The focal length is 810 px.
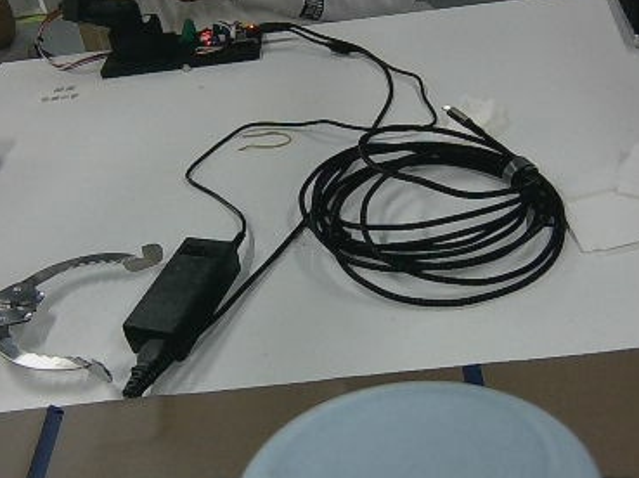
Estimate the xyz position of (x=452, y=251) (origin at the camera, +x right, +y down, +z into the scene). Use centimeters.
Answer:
(10.6, 1.0, 63.4)

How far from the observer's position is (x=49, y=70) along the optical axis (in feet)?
3.461

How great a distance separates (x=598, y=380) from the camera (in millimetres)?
426

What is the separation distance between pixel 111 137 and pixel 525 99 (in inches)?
17.39

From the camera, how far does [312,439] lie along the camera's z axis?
0.130 metres

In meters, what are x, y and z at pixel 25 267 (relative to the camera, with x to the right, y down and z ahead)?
(-0.256, 0.025, 0.716)

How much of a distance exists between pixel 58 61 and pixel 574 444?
105.6cm

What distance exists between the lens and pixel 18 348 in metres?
0.608

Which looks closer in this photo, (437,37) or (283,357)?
(283,357)

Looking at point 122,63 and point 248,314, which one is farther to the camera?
point 122,63

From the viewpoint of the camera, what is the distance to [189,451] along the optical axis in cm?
43.3

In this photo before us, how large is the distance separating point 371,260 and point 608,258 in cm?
18.4

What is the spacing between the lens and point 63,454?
0.444 m

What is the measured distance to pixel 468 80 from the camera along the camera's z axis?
34.12 inches

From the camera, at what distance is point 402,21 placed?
101.4 cm

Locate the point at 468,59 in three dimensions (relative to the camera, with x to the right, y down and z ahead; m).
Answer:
(0.169, -0.203, 0.904)

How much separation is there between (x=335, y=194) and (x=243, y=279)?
12.2 centimetres

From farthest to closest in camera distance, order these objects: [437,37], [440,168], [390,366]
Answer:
[437,37]
[440,168]
[390,366]

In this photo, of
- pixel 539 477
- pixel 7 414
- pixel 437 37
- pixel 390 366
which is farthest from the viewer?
pixel 437 37

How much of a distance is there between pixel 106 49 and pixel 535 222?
26.18 inches

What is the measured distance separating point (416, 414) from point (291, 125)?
73.1 centimetres

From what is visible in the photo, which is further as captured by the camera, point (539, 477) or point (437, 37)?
point (437, 37)

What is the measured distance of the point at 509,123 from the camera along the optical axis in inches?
30.84
